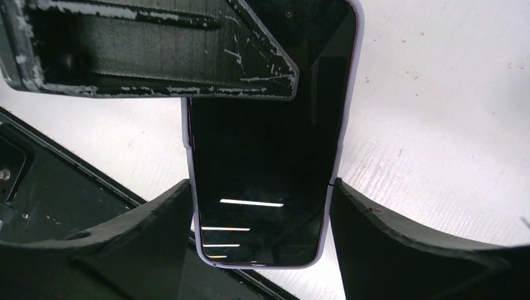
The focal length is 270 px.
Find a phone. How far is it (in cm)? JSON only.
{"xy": [264, 145], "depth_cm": 12.9}
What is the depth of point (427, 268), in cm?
5.8
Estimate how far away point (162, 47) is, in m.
0.087
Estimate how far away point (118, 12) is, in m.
0.077
